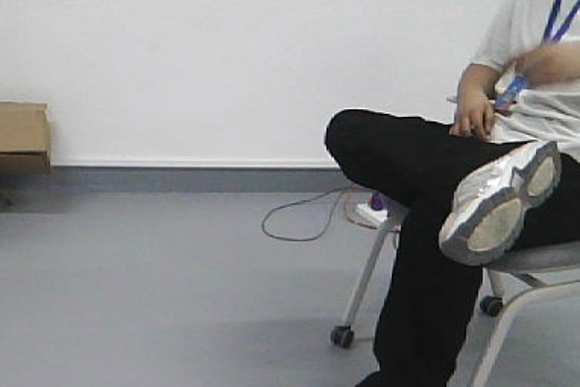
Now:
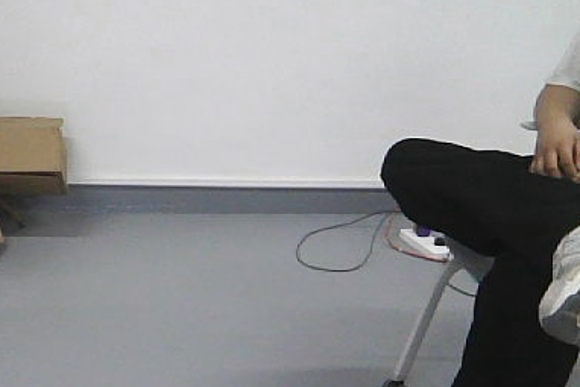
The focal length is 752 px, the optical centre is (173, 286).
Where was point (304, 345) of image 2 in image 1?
[266, 301]
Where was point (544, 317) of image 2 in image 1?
[442, 243]
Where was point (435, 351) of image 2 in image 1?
[381, 304]
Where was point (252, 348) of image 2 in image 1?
[220, 303]
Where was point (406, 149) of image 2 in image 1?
[343, 118]
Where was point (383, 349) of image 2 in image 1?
[336, 304]
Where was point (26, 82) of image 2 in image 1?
[12, 70]
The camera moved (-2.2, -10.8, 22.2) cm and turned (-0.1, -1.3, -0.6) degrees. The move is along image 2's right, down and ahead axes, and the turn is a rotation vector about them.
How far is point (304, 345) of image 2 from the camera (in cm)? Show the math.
In image 1: (266, 301)
Lens distortion: small
With the camera's turn undone = (266, 301) rotated by (0.1, 1.3, 0.6) degrees = (283, 301)
Shift in y = 301 − 345 = -44 px
Pixels from centre = 301 − 286 = 15 px
Depth = (focal length × move down − pixels from centre × move ahead) / shift = (752 × (-10.8) − 15 × 22.2) / (-44) = (-8121.6 − 333) / (-44) = -8454.6 / (-44) = 192.2 cm
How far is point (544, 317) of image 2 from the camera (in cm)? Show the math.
In image 1: (442, 243)
Lens distortion: small
With the camera's turn undone = (442, 243) rotated by (0.1, 1.3, 0.6) degrees = (462, 244)
Shift in x = 462 − 544 = -82 px
Pixels from centre = 462 − 173 = 289 px
Depth = (focal length × move right − pixels from centre × move ahead) / shift = (752 × (-2.2) − 289 × 22.2) / (-82) = (-1654.4 − 6415.8) / (-82) = -8070.2 / (-82) = 98.4 cm
